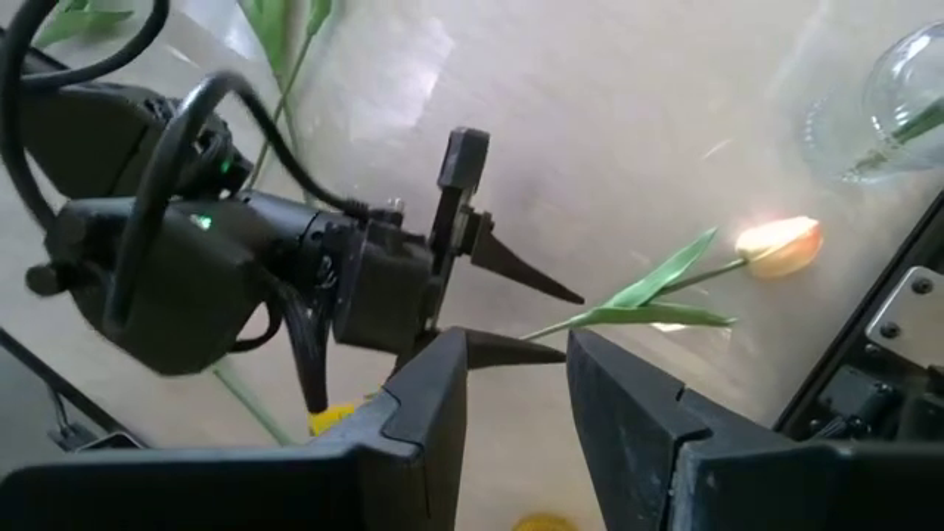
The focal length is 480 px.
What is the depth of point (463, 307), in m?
0.363
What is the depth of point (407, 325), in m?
0.205
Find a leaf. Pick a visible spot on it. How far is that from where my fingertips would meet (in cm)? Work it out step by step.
Where the fingertips would meet: at (527, 347), depth ≈ 10.9 cm
Leaf: at (640, 292), depth ≈ 31.2 cm
Ahead = object depth - fingertip depth = 31.2 - 10.9 = 20.3 cm
Right of the fingertips ≈ 9.4 cm
Down from the fingertips ≈ -0.1 cm
Straight-line distance = √(ahead² + right² + down²) = √(20.3² + 9.4² + (-0.1)²) = 22.4 cm
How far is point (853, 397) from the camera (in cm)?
24.8
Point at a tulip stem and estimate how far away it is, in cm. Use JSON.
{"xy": [680, 285], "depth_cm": 32.3}
